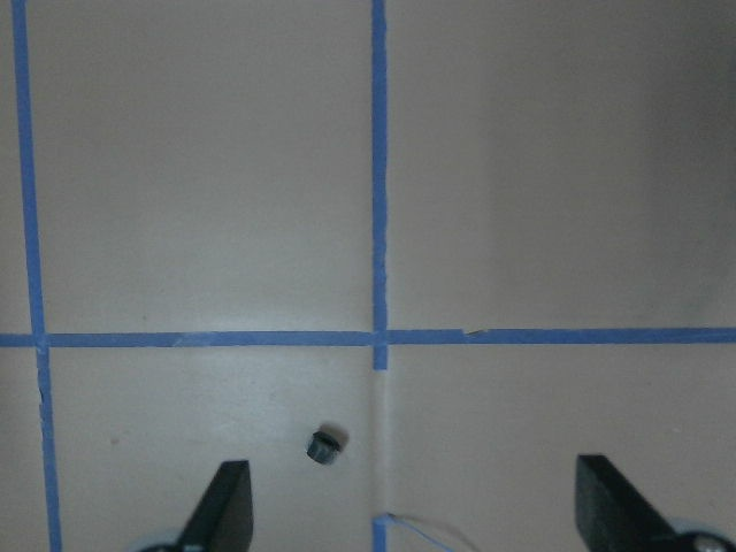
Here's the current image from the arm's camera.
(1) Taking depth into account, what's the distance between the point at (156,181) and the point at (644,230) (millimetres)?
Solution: Approximately 318 mm
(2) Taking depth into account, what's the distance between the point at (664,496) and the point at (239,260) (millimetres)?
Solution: Approximately 320 mm
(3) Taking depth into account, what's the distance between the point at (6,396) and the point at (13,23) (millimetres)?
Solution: Approximately 260 mm
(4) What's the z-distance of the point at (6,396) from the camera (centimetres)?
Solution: Approximately 38.4 cm
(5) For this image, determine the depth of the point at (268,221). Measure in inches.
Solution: Approximately 14.0 in
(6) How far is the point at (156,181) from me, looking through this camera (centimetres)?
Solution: Approximately 35.9 cm
